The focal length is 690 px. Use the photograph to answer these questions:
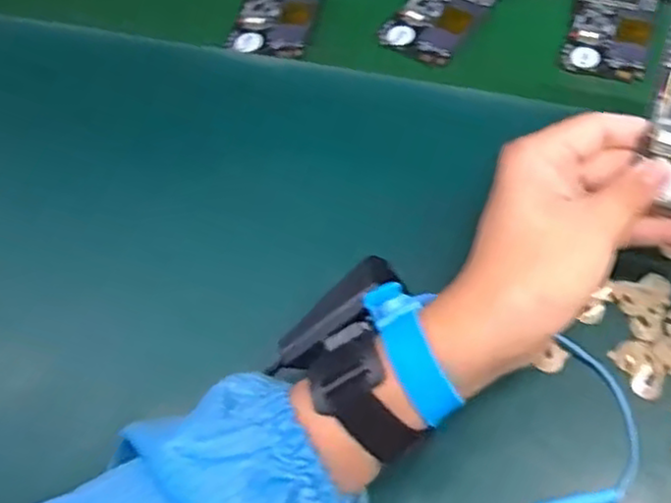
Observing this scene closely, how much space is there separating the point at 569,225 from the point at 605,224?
0.063 ft

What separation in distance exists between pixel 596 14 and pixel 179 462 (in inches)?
16.62

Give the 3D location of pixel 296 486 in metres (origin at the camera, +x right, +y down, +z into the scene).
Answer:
(-0.013, 0.100, 0.336)

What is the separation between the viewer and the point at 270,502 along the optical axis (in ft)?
1.091

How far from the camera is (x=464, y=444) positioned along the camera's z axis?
1.340ft

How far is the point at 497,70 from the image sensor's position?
49.2 centimetres

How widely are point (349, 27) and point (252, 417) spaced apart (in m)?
0.333

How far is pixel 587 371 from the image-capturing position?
39.6 cm

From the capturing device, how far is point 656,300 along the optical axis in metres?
0.398

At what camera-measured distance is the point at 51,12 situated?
2.875 ft

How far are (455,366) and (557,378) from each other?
4.28 inches

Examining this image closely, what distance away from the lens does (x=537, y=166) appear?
12.89 inches

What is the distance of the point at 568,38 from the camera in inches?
19.75

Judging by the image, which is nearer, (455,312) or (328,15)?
(455,312)

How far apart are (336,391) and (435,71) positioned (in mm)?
278

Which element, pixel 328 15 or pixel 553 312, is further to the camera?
pixel 328 15

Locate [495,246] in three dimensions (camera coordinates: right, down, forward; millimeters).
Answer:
(78, -3, 331)

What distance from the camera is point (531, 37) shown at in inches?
19.85

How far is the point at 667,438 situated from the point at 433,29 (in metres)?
0.341

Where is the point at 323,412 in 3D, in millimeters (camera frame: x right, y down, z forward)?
(-2, 71, 339)
